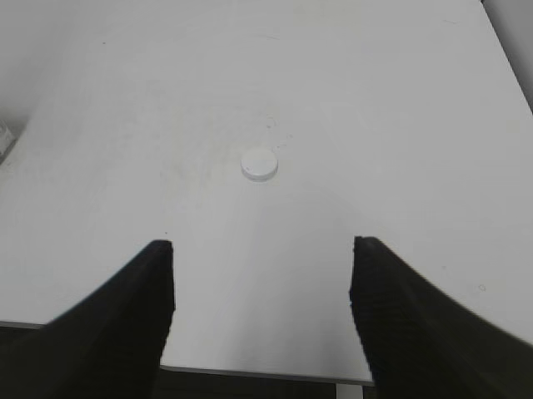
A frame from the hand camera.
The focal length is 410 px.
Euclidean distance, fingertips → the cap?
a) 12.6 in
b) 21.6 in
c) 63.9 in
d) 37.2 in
a) 12.6 in
